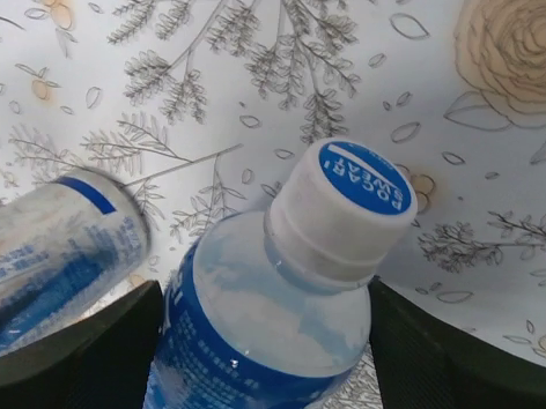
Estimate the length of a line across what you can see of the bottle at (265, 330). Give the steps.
True span ≈ 5.6 cm
Endpoints: (166, 293), (354, 364)
Apparent span = √((354 - 166)² + (364 - 293)²) = 201 px
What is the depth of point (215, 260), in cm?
11.7
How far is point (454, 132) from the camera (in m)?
0.12
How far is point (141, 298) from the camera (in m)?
0.12
